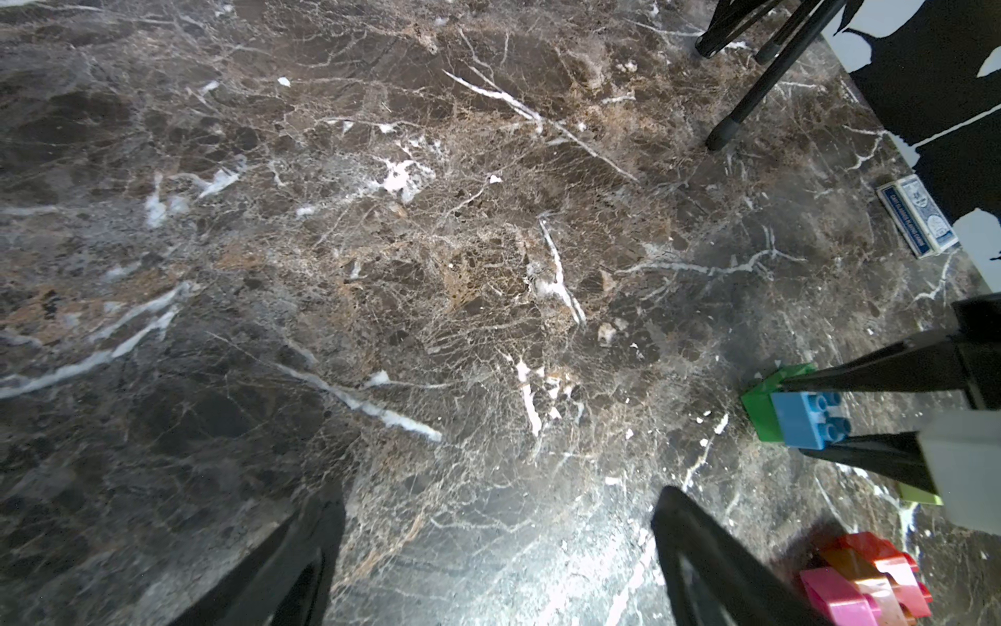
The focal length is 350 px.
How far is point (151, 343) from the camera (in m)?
0.150
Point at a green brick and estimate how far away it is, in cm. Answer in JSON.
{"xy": [756, 400], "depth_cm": 24.5}
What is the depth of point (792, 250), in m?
0.336
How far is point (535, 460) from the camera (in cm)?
19.1
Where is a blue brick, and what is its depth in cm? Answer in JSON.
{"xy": [811, 426], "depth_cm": 21.1}
